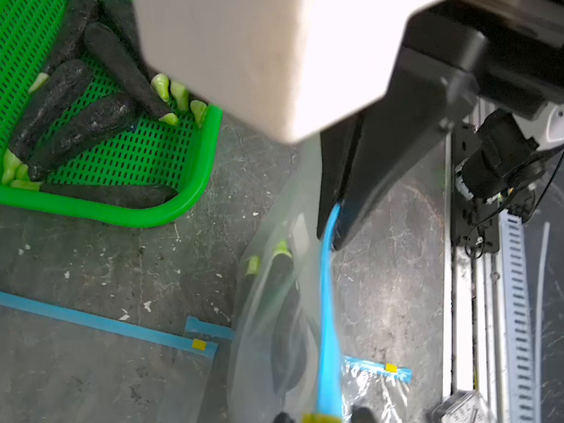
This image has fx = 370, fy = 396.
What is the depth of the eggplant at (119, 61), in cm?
43.5
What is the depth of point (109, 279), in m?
0.401
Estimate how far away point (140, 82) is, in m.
0.451
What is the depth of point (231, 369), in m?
0.391
